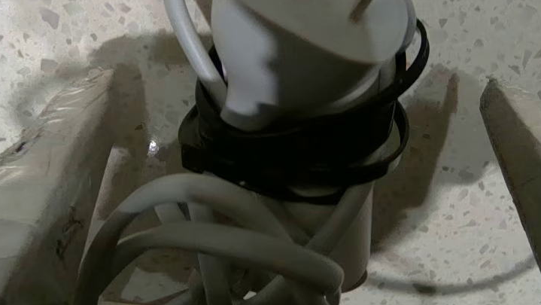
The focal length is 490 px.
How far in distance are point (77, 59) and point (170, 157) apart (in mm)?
45

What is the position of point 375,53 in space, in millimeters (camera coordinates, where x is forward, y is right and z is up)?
(77, 17, 16)

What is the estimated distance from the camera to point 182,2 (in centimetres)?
11.5

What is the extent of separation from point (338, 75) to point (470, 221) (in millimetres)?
135

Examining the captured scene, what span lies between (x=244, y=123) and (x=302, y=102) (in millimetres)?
18

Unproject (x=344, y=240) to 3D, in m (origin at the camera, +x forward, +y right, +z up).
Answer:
(0.121, 0.018, -0.021)

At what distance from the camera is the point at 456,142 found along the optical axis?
0.559 feet

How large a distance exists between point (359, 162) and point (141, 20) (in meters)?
0.080

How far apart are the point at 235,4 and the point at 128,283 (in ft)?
0.513

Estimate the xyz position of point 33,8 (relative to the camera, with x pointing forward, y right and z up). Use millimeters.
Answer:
(140, -70, 42)

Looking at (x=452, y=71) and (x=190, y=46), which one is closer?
(x=190, y=46)

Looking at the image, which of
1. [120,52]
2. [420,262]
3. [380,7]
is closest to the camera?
[380,7]

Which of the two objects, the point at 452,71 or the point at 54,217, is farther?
the point at 452,71

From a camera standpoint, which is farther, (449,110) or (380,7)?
(449,110)

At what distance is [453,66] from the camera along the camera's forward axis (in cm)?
15.5

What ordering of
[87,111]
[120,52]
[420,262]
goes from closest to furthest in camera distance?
[87,111] < [120,52] < [420,262]

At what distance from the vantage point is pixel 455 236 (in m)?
0.195

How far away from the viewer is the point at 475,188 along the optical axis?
7.16 inches

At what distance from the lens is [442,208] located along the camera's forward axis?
18.7cm

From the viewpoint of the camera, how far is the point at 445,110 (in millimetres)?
163

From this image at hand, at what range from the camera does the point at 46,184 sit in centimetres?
8.7

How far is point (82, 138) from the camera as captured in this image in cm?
10.1

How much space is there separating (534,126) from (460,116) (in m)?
0.060
